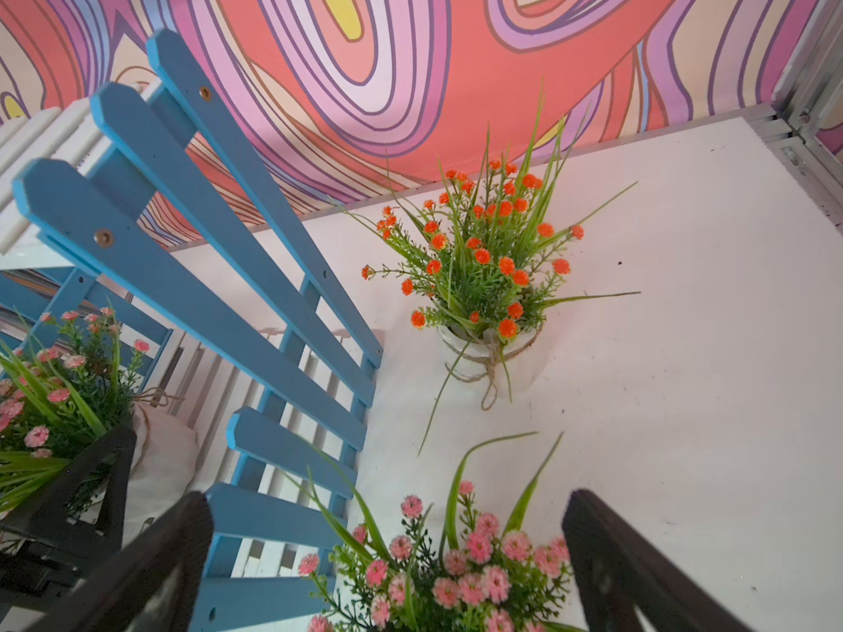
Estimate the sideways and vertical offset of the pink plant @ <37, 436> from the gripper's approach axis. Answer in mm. 242 millimetres to the left and 104 millimetres down
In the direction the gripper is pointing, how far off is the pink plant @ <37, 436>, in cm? Approximately 12.3 centimetres
